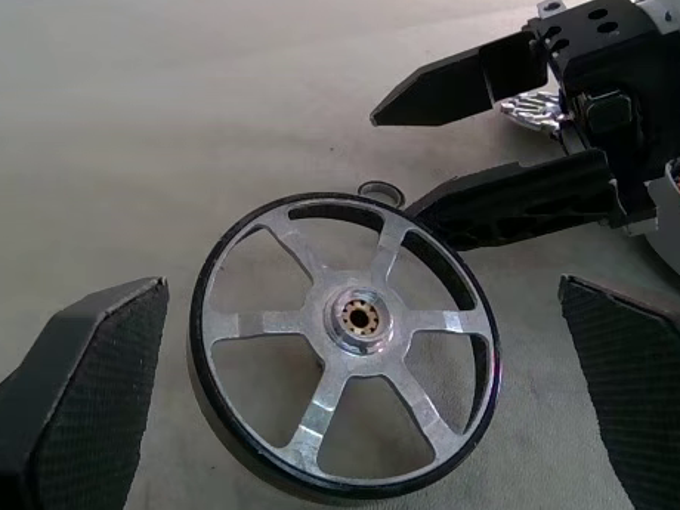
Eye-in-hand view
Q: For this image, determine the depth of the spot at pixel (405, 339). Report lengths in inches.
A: 5.4
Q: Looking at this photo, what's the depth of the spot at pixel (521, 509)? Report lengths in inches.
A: 5.5
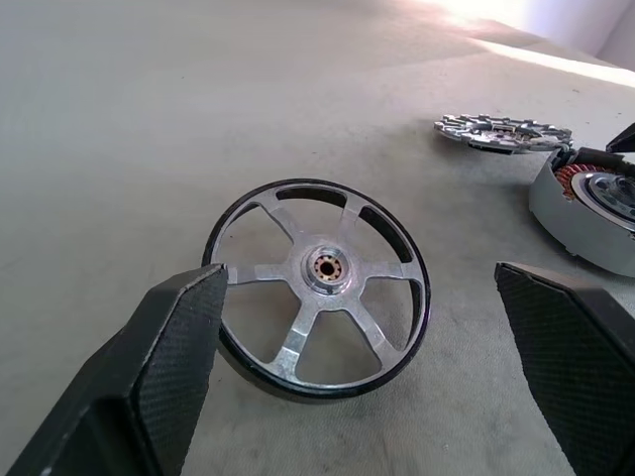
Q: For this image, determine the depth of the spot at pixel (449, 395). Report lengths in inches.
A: 5.1
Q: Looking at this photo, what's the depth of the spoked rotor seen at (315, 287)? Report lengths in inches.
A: 4.8
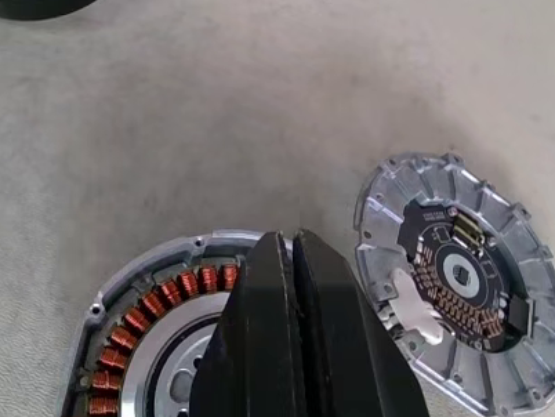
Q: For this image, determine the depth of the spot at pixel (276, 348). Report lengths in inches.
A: 2.8
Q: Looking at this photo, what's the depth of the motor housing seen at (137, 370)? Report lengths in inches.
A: 5.5
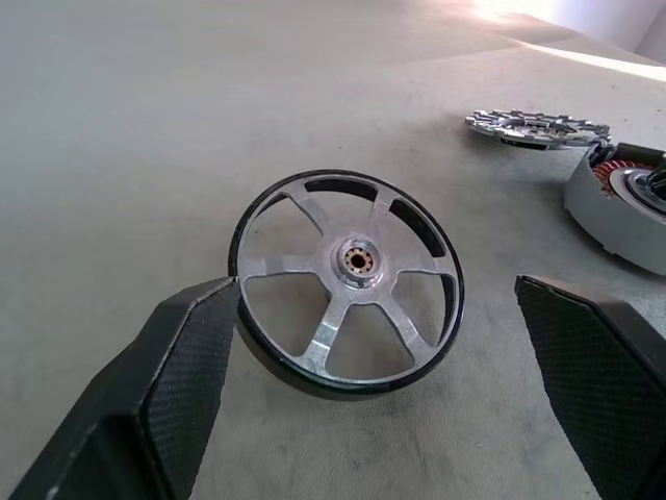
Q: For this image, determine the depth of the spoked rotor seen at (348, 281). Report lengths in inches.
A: 4.7
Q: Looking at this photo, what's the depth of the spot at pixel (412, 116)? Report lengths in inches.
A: 10.5
